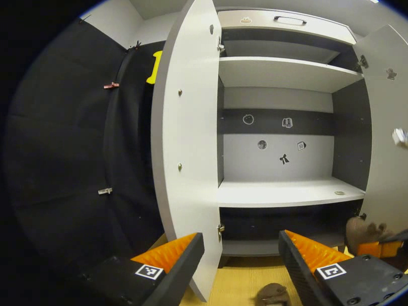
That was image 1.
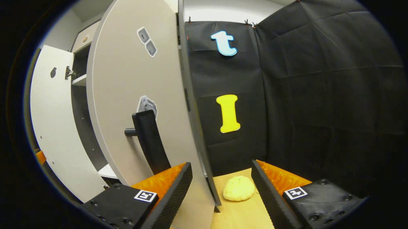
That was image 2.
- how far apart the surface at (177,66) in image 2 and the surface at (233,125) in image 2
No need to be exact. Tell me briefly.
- Best guess: 83 centimeters.
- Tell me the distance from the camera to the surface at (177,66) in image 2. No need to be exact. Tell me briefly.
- 30 centimeters.
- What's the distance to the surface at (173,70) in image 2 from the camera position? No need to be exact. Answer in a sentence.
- That's 28 centimeters.
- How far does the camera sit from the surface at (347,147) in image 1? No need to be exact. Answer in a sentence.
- The depth is 42 centimeters.
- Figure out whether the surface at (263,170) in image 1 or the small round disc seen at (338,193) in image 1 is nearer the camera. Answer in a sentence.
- The small round disc seen at (338,193) in image 1 is closer.
